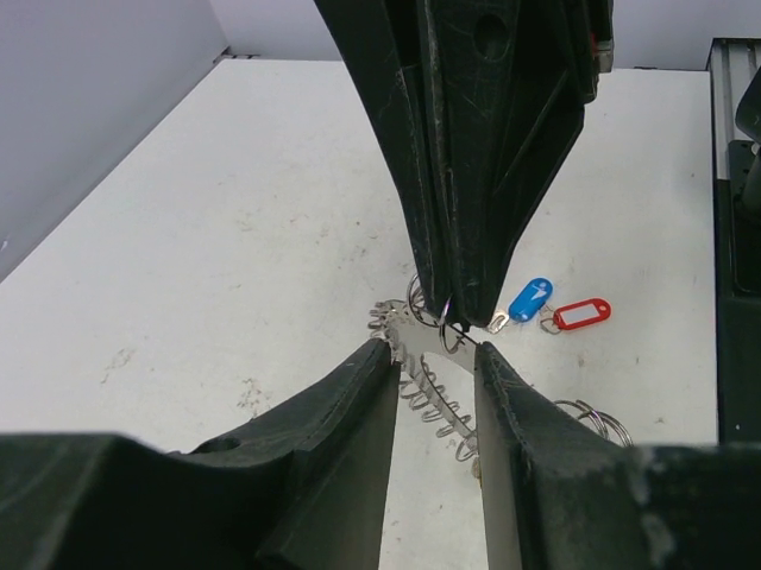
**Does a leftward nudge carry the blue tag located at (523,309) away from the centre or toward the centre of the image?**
toward the centre

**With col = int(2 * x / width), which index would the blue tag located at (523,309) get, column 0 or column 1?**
column 1

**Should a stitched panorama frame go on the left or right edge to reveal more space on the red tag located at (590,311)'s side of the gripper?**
right

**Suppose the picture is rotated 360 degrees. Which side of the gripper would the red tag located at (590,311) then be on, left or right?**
right

